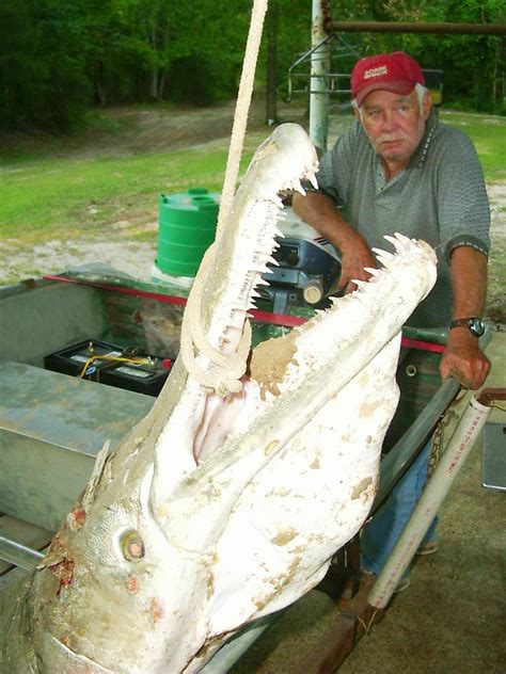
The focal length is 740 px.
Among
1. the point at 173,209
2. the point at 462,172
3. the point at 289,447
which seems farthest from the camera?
the point at 173,209

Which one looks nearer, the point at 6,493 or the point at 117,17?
the point at 6,493

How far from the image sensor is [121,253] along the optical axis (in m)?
9.30

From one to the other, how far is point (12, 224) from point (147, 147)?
918 cm

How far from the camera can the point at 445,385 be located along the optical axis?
2033 millimetres

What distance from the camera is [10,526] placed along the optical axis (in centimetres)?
258

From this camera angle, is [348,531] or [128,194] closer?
[348,531]

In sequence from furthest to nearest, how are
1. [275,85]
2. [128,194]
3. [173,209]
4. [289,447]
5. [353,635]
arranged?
[275,85], [128,194], [173,209], [353,635], [289,447]

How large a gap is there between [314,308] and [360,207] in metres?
0.59

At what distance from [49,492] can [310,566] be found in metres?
1.21

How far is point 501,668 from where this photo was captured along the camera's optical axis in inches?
109

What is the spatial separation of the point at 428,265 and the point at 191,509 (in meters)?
0.57

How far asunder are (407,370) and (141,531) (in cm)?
175

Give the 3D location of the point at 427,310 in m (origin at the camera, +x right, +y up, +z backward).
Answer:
(0.75, 0.11, -3.19)

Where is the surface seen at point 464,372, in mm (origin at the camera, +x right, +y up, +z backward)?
(602, -102, -2100)

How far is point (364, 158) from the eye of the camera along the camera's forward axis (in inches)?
131

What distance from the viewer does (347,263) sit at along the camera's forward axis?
3154mm

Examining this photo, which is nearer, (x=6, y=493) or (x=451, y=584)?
(x=6, y=493)

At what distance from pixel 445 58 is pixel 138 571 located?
3060 cm

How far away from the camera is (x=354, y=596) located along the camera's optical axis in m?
2.45

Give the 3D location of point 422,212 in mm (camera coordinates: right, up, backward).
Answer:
(687, 505, -3000)

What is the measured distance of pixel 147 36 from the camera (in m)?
27.4

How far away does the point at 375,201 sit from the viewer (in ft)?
10.5
